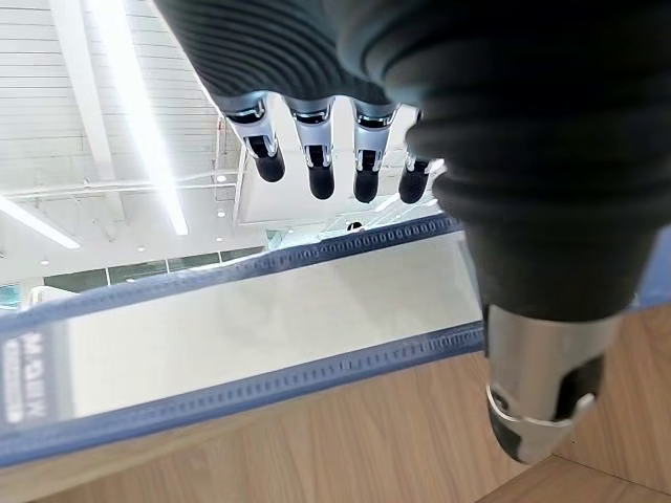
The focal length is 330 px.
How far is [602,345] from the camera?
0.07 metres

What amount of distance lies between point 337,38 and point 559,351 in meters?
0.07

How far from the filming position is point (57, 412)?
0.12 m

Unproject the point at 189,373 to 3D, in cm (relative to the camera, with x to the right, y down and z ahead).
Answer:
(-5.8, 3.9, 12.5)

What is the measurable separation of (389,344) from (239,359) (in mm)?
63

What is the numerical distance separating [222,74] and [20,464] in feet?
0.48

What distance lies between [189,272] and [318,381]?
0.06 metres

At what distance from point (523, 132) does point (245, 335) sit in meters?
0.11

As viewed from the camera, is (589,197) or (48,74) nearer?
(589,197)

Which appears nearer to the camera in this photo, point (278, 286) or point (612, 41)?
point (612, 41)

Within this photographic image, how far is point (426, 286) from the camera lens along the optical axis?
99mm

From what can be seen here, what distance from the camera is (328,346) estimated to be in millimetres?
125

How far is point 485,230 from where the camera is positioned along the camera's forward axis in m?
0.06

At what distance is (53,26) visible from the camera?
5.304 feet

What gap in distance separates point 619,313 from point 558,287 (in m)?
0.01

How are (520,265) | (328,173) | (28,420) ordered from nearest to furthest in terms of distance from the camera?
(520,265)
(28,420)
(328,173)

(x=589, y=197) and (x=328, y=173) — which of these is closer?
(x=589, y=197)

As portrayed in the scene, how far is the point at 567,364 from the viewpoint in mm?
65

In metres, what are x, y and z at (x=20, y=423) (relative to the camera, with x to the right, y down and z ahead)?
(-0.109, 0.052, 0.111)

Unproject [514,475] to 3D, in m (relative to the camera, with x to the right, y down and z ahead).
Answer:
(0.265, 0.315, 0.509)

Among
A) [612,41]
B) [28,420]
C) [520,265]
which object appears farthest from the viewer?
[28,420]

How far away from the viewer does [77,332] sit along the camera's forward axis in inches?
4.47

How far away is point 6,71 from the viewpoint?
1.76 m
